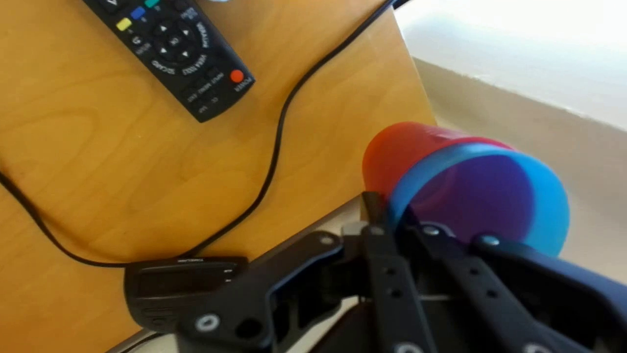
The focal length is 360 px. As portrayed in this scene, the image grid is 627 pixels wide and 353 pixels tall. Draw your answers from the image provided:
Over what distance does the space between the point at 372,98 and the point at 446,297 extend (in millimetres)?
224

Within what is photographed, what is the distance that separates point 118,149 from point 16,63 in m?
0.078

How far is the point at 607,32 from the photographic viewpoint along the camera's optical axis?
0.270 meters

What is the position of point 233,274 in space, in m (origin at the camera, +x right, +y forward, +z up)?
(-0.072, 0.318, -0.085)

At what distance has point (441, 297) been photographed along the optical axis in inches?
3.81

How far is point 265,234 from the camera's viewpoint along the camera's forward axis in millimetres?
338

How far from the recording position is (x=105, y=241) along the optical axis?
30.2 centimetres

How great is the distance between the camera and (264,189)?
31.2 cm

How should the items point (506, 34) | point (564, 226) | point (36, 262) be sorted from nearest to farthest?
point (564, 226), point (36, 262), point (506, 34)

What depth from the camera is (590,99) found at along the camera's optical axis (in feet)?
0.774

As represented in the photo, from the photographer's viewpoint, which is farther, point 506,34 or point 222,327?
point 506,34

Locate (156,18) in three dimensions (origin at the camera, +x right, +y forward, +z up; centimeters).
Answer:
(-9.4, 21.3, 9.4)

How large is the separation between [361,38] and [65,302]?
33.9 cm

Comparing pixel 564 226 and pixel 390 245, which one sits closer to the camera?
pixel 390 245

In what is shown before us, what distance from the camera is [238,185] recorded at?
30.6 cm

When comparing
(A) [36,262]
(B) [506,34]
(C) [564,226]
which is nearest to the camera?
(C) [564,226]

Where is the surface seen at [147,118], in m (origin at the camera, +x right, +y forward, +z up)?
(-0.124, 0.264, 0.044)

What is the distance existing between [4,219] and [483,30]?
1.553 feet

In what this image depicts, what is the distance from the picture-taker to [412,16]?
54.3cm

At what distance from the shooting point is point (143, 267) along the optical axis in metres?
0.297

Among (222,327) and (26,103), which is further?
(26,103)

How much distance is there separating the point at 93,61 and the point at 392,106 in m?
0.223

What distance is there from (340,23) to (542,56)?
6.82 inches
